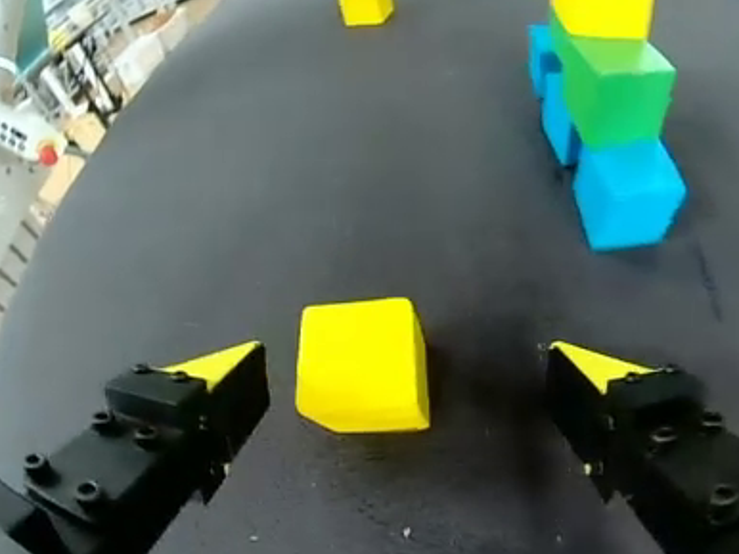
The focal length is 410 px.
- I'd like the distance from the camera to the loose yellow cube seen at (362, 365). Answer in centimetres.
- 9.9 centimetres
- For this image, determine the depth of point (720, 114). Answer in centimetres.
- 13.9 centimetres
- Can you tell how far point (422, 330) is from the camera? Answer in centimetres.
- 12.8 centimetres
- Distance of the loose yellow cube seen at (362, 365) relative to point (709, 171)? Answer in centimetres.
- 16.4 centimetres
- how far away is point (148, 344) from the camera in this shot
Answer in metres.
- 0.154 metres
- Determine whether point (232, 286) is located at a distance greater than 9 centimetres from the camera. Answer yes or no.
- Yes
